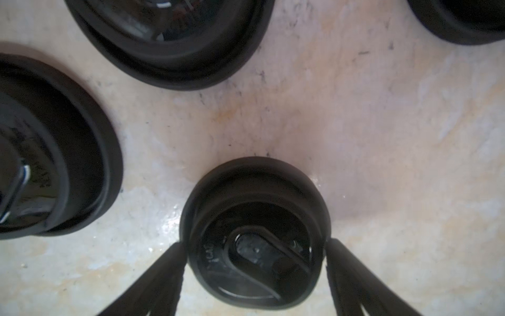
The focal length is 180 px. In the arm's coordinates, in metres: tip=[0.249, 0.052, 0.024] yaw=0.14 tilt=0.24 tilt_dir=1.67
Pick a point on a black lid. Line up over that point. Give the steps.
Black lid: at (254, 191)
Going straight down, the gripper lands at: (255, 256)
Offset right in the image ≈ -0.001 m
Offset up in the image ≈ 0.036 m
Image right, in the arm's axes = (cos(yaw), sin(yaw)) = (cos(0.14), sin(0.14)) = (0.990, 0.140)
Image up, in the arm's axes = (-sin(yaw), cos(yaw)) = (-0.140, 0.990)
Move = offset right × image right + offset up × image up = -0.001 × (0.990, 0.140) + 0.036 × (-0.140, 0.990) = (-0.006, 0.035) m
New position = tip + move = (0.249, 0.052) + (-0.006, 0.035) = (0.243, 0.087) m
Distance to move = √((-0.006)² + 0.035²) = 0.036 m
Lined up before the move (within 0.02 m)? 0.036 ≥ 0.02, so no
